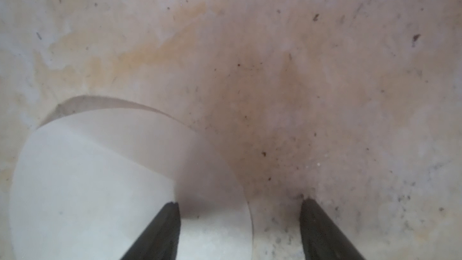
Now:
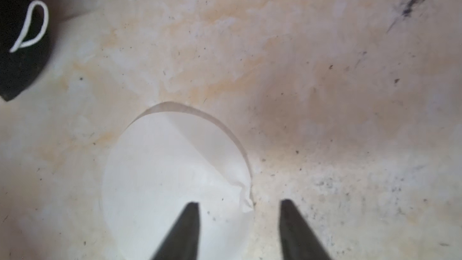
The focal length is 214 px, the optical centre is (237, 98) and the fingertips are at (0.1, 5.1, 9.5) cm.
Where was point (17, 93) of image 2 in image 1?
out of view
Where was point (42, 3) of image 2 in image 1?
out of view
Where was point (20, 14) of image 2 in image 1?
out of view
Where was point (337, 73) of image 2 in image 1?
[326, 28]
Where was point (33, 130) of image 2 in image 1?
out of view
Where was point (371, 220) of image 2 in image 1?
[368, 240]
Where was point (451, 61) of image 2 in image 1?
out of view
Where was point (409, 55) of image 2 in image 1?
out of view
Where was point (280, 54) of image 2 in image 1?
out of view
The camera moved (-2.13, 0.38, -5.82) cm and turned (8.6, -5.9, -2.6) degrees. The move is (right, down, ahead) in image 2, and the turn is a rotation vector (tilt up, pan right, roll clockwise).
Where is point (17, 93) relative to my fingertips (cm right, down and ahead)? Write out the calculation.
In image 1: out of view, so can't triangulate
Estimated depth ≈ 17.2 cm
Right of the camera = (x − centre x) × depth / focal length = (17 − 237) × 17.2 / 214 = -17.7 cm
Down from the camera = (y − centre y) × depth / focal length = (93 − 98) × 17.2 / 214 = -0.4 cm
From the fingertips = (right, down, depth) − fingertips = (-17.7, -0.4, 17.2) − (0.1, 5.1, 9.5) = (-17.8, -5.5, 7.7) cm
Between the fingers? no
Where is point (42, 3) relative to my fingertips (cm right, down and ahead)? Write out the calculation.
In image 1: out of view, so can't triangulate
Estimated depth ≈ 13.7 cm
Right of the camera ≈ -12.6 cm
Down from the camera ≈ -5.7 cm
From the fingertips = (right, down, depth) − fingertips = (-12.6, -5.7, 13.7) − (0.1, 5.1, 9.5) = (-12.7, -10.8, 4.2) cm
Between the fingers? no
